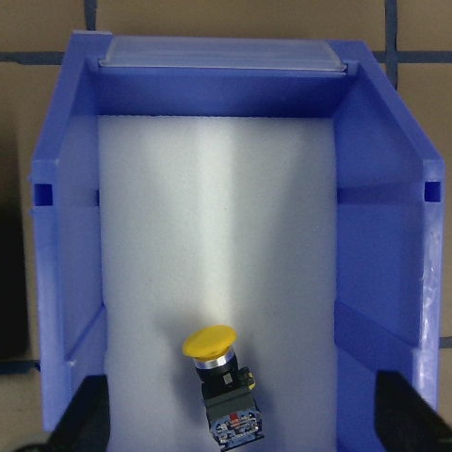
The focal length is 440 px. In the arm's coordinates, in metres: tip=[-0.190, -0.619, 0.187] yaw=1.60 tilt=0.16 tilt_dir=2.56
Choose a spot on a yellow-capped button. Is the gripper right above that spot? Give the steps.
Yellow-capped button: at (210, 343)
Where the gripper would land: (204, 308)
Error right in the image ≈ 0.001 m
Error up in the image ≈ -0.020 m
Image right, in the arm's axes = (cos(yaw), sin(yaw)) = (cos(1.60), sin(1.60)) = (-0.029, 1.000)
Image up, in the arm's axes = (-sin(yaw), cos(yaw)) = (-1.000, -0.029)
Move = error right · image right + error up · image up = 0.001 · (-0.029, 1.000) + (-0.020) · (-1.000, -0.029) = (0.020, 0.002) m
Target = tip + move = (-0.190, -0.619) + (0.020, 0.002) = (-0.170, -0.617) m
Length of the move = √(0.020² + 0.002²) = 0.02010 m
Lined up (within 0.02 m)? 0.02010 ≥ 0.02, so no
